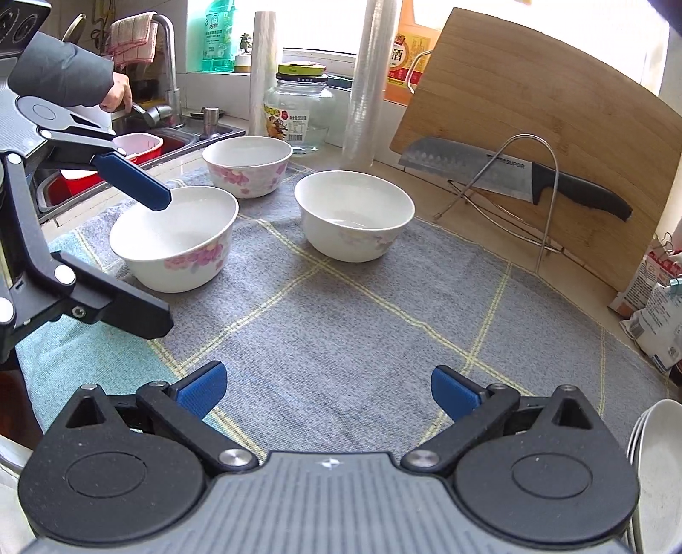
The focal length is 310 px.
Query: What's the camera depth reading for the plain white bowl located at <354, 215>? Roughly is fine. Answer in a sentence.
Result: The plain white bowl located at <354, 215> appears at a camera distance of 0.33 metres.
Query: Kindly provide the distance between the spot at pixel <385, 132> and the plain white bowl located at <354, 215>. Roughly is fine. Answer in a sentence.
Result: distance from the spot at pixel <385, 132> to the plain white bowl located at <354, 215> is roughly 0.23 metres
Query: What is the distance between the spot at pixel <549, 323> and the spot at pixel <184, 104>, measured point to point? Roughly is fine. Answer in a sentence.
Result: The 3D distance between the spot at pixel <549, 323> and the spot at pixel <184, 104> comes to 0.95 metres.
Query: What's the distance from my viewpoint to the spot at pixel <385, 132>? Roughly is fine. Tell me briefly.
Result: The depth of the spot at pixel <385, 132> is 0.45 metres.
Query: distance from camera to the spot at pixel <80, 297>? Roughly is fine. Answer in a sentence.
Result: The spot at pixel <80, 297> lies at roughly 0.08 metres from the camera.
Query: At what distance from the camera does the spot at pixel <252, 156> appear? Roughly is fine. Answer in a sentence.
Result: Relative to the camera, the spot at pixel <252, 156> sits at a depth of 0.38 metres.
